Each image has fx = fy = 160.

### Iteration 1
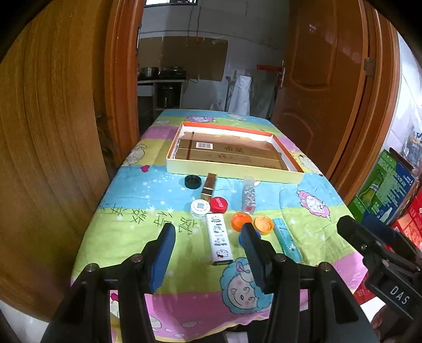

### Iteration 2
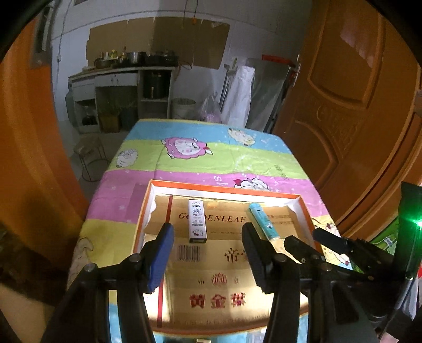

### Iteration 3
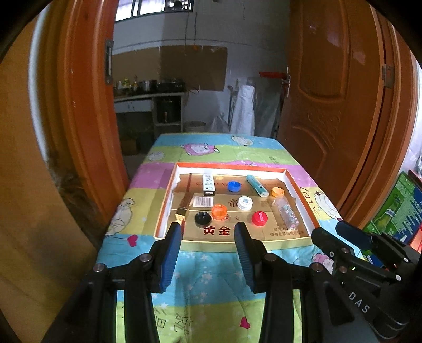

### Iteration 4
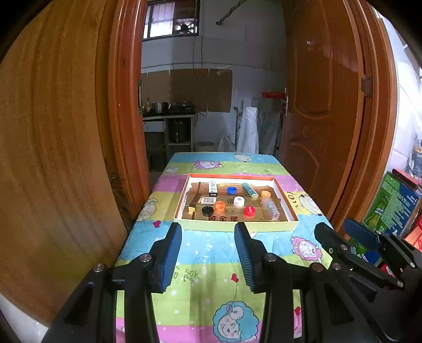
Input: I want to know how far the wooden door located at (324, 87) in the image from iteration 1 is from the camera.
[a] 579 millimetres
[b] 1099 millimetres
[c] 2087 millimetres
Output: a
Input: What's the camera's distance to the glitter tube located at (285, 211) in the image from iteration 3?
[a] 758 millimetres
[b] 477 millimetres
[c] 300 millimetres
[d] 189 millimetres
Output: c
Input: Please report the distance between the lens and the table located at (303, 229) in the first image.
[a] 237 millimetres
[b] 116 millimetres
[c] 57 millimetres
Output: a
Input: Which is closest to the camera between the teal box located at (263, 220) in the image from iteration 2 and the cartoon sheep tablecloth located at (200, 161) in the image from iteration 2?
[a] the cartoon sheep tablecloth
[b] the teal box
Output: b
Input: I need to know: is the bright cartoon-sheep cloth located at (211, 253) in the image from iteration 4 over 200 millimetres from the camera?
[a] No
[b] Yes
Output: b
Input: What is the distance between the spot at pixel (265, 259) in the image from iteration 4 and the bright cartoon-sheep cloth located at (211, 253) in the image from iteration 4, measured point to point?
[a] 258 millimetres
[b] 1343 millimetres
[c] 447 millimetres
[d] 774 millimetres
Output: a
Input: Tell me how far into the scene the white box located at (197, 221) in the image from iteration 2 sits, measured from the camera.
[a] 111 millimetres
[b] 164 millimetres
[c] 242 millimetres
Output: c
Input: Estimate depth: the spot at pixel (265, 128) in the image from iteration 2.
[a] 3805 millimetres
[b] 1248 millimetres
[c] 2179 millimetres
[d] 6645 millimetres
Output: b
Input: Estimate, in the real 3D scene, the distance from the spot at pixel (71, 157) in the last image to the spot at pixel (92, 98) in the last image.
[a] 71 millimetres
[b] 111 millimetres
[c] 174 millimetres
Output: b
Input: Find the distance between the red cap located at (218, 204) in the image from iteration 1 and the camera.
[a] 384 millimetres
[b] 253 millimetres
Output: b
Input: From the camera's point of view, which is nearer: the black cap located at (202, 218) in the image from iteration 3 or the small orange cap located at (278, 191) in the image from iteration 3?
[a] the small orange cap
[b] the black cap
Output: b
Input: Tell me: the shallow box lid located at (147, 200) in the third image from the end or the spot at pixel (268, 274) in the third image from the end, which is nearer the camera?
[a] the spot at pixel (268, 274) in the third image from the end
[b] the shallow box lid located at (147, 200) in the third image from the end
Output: a
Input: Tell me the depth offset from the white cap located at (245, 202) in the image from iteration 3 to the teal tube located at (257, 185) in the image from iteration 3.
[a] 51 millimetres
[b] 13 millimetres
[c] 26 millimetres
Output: a
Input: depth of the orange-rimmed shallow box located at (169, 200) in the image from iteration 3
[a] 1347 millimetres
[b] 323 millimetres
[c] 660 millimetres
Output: b
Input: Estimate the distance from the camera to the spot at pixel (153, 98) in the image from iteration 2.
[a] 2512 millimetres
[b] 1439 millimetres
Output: b
